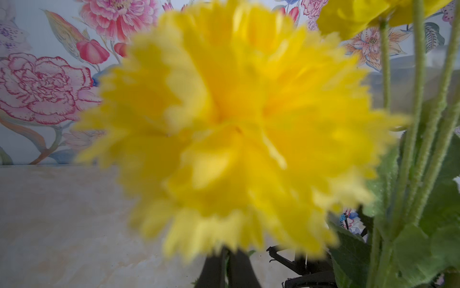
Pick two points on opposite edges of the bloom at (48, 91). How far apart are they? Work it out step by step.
Physical size ≈ 12.4 cm
Endpoints: (46, 124), (52, 57)
Size in the image = √((52 − 46)² + (124 − 57)²) = 67 px
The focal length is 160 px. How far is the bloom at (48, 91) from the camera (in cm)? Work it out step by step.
Depth = focal length × physical size / size in the image = 160 × 12.4 / 67 = 29.6 cm
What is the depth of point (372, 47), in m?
0.62
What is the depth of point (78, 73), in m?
0.29
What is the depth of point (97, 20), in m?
0.27
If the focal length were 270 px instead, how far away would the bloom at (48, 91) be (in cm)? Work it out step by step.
Depth = focal length × physical size / size in the image = 270 × 12.4 / 67 = 50.0 cm
